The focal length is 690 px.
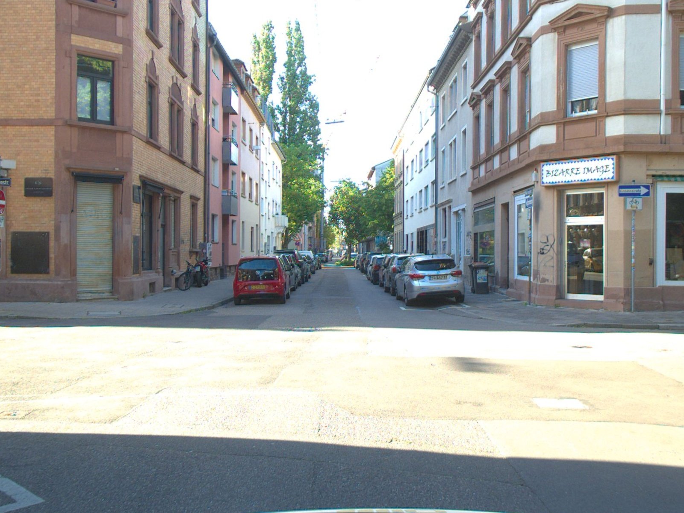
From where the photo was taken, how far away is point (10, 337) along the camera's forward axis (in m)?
13.0

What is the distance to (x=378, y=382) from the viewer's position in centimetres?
803

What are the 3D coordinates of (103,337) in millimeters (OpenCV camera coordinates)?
(-4360, 1408, 12697)

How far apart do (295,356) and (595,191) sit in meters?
11.7

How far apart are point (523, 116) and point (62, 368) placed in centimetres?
1663

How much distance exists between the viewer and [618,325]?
604 inches

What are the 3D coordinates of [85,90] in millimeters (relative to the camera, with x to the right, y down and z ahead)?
(-7297, -4507, 19767)

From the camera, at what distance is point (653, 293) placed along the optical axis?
17623 millimetres

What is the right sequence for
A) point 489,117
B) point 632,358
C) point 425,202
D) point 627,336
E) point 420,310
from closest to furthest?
point 632,358 < point 627,336 < point 420,310 < point 489,117 < point 425,202

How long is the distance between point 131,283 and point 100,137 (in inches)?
161

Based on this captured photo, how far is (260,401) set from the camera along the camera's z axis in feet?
23.2

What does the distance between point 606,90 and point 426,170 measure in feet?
90.2

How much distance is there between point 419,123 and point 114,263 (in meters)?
33.0

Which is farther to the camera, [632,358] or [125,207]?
[125,207]

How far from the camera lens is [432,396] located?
7.27 metres

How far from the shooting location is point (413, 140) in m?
55.1

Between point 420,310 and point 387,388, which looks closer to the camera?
point 387,388

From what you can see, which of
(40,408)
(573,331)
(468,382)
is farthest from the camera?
(573,331)

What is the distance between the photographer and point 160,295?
76.6ft

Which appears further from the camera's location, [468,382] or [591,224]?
[591,224]

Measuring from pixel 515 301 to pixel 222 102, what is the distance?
21472 mm

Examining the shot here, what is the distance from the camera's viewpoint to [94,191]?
19.9 metres

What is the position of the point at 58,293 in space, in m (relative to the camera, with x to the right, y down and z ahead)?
(-7.76, 0.98, 19.09)
